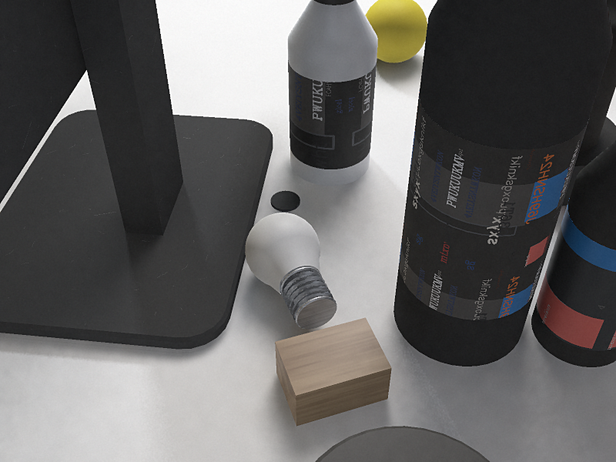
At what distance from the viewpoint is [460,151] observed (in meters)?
0.314

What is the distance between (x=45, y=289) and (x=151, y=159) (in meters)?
0.100

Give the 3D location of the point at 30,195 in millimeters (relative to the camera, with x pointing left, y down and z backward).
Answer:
(190, -24, -499)

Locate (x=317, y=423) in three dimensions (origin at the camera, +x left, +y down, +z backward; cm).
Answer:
(-0.5, 10.1, -38.0)

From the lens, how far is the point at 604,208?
34.0cm

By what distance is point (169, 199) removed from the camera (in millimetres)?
479

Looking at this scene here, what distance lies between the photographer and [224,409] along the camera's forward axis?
0.387 meters

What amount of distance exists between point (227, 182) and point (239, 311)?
11.1cm

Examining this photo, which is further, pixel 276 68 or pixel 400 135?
pixel 276 68

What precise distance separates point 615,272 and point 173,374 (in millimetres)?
237

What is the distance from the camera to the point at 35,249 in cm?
46.1

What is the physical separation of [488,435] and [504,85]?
0.609ft

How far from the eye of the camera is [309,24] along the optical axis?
45.5 cm

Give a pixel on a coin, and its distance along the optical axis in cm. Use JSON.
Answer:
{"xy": [285, 201], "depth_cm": 50.7}

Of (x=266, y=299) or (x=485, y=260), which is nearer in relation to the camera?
(x=485, y=260)

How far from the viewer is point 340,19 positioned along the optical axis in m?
0.448

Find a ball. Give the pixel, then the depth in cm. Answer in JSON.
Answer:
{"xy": [397, 28], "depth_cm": 60.5}

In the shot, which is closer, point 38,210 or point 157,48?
point 157,48

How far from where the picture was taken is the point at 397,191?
1.697ft
